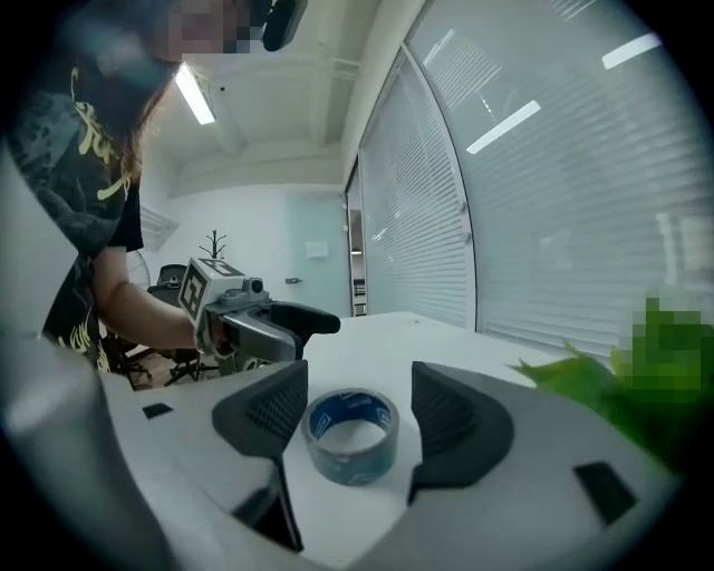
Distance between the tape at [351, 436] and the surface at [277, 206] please That's roughly 2.48m.
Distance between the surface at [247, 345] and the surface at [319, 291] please That's roughly 2.04m.
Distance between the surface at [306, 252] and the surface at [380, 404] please That's roughly 2.13m.
